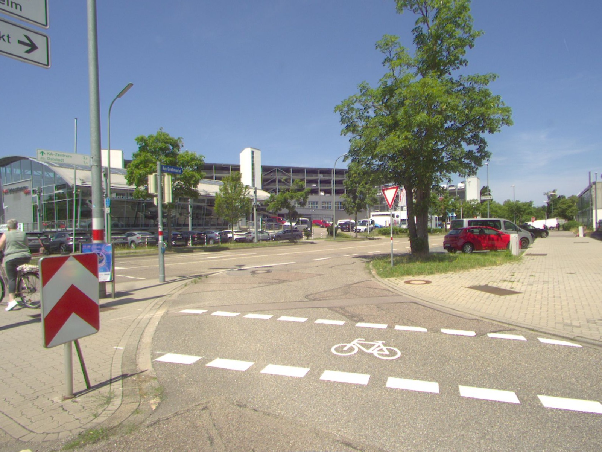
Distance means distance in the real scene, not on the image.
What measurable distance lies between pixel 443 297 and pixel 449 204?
61280 mm

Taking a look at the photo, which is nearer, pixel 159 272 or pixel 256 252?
pixel 159 272

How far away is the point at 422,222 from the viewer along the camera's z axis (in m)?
15.2

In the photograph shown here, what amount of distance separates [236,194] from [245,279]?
2432 cm

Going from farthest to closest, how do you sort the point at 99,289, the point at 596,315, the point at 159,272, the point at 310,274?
the point at 159,272 → the point at 310,274 → the point at 596,315 → the point at 99,289

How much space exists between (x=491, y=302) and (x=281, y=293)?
15.4ft

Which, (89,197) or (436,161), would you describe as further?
(89,197)

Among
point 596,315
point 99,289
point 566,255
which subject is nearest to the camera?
point 99,289

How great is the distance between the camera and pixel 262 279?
11910 mm

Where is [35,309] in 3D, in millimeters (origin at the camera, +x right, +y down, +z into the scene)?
(-5308, 1598, 7584)

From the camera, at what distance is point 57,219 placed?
45312 mm

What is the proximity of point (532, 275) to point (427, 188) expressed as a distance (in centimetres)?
586

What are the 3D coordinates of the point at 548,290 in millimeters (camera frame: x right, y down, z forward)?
(5835, 1448, 8453)

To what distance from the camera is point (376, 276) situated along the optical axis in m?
12.1

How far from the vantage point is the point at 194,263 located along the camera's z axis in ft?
58.4

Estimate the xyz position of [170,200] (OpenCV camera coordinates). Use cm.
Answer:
(-400, -73, 1151)

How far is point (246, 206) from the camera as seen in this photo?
3682cm

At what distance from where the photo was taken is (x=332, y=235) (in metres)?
48.4

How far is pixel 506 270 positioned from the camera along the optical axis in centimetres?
1190

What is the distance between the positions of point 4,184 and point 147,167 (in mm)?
44029

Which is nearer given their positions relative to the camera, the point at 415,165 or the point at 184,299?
the point at 184,299

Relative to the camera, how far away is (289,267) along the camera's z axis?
15110mm

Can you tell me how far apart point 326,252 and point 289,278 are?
12.5 metres
